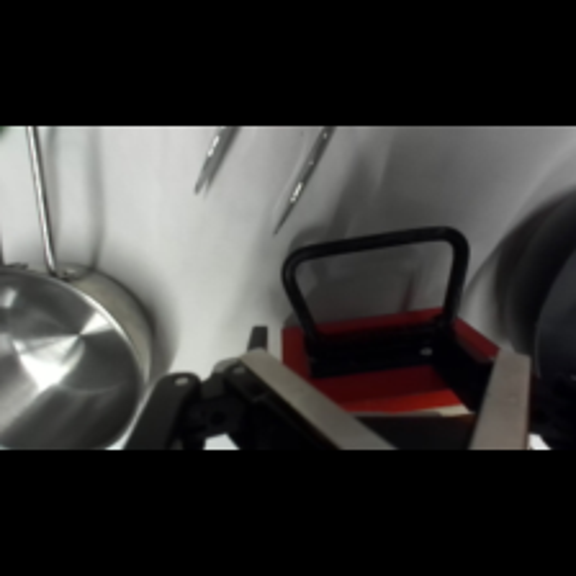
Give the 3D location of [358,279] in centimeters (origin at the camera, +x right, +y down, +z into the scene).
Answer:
(4.8, -0.9, 21.7)

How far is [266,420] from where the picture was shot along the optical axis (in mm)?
94

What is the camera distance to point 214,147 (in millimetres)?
186

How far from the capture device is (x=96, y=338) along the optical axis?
22.5 cm

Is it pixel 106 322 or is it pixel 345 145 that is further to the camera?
pixel 106 322

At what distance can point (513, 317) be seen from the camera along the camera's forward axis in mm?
199

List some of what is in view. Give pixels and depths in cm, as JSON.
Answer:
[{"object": "drawer", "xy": [387, 366], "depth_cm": 16.4}, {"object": "black loop handle", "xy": [374, 276], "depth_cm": 21.7}]

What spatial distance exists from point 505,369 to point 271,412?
0.249ft

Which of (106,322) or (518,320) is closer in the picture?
(518,320)

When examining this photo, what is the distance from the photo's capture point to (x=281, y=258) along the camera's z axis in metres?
0.211

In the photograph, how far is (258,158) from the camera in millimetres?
190

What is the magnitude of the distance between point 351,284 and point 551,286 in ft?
0.360

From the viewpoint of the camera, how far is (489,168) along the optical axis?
19.6 cm

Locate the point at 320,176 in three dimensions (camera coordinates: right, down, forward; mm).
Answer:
(19, -73, 194)

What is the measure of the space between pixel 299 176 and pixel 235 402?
14.5cm

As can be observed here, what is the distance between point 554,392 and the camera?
10.3cm

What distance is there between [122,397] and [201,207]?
0.150m

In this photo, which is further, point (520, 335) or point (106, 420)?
point (106, 420)
